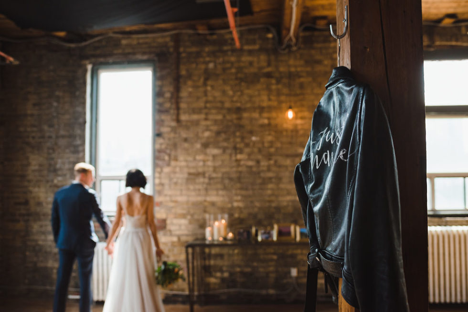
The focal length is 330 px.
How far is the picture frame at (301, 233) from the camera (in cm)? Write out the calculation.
Opposite edges: (298, 225), (298, 242)
Physical size ≈ 21.7 cm
Apparent size = 242 − 225 = 17 px
Depth = focal length × physical size ÷ apparent size = 330 × 21.7 ÷ 17 = 421.2 cm
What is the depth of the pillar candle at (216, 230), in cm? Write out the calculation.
Opposite edges: (216, 220), (216, 240)
Physical size ≈ 27.5 cm
Apparent size = 240 − 220 = 20 px
Depth = focal length × physical size ÷ apparent size = 330 × 27.5 ÷ 20 = 453.8 cm
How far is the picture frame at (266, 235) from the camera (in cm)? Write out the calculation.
Opposite edges: (256, 233), (274, 233)
Physical size ≈ 23.6 cm
Apparent size = 274 − 256 = 18 px
Depth = focal length × physical size ÷ apparent size = 330 × 23.6 ÷ 18 = 432.7 cm
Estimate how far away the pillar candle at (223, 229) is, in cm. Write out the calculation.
Opposite edges: (224, 218), (223, 237)
Physical size ≈ 25.6 cm
Apparent size = √((224 − 223)² + (237 − 218)²) = 19 px
Depth = focal length × physical size ÷ apparent size = 330 × 25.6 ÷ 19 = 444.6 cm
